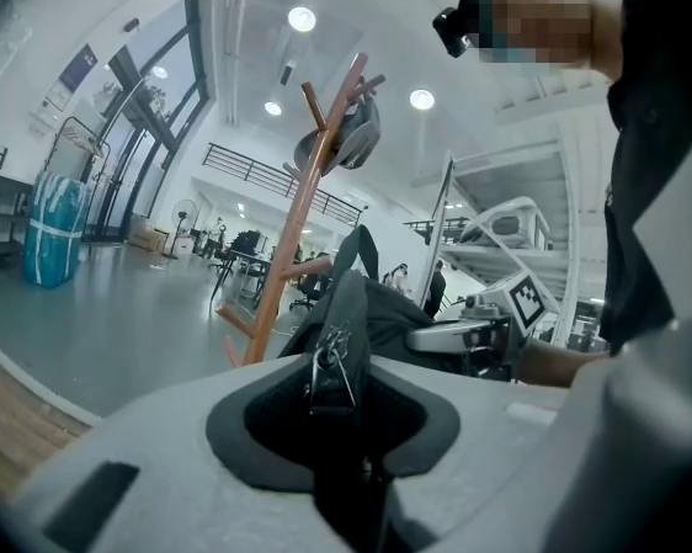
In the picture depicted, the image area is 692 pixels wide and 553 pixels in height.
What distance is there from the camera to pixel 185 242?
165.43 inches

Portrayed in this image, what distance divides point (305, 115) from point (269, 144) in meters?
1.655

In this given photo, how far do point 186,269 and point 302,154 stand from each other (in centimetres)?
412.1

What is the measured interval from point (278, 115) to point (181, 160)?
10.364 feet

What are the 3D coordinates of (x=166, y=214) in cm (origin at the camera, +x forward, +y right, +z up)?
(348.1, -469.4, 157.9)

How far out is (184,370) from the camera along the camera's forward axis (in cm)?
92.1

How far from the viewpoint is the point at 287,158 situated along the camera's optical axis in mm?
5427

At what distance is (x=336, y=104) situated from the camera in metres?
0.297

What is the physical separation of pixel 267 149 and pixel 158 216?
3964 millimetres

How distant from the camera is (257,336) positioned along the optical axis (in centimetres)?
29.2

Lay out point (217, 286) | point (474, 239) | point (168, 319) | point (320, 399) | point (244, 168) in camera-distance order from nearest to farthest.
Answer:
point (320, 399), point (474, 239), point (168, 319), point (217, 286), point (244, 168)

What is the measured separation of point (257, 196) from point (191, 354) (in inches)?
214.82

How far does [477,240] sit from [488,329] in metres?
0.701

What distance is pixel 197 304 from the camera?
188.8cm

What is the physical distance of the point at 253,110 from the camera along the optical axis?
160.26 inches

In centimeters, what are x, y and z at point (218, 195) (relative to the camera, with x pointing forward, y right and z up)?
(505.5, -423.3, 270.6)

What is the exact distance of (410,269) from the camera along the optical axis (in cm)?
483.8

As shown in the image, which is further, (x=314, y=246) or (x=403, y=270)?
(x=314, y=246)

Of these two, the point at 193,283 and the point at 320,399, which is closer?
the point at 320,399

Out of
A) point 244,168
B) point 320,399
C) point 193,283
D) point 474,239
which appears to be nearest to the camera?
point 320,399

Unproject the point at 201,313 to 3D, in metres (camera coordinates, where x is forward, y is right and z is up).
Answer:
(1.751, -1.629, -0.446)

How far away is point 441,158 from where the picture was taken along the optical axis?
4741mm

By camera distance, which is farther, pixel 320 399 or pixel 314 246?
pixel 314 246
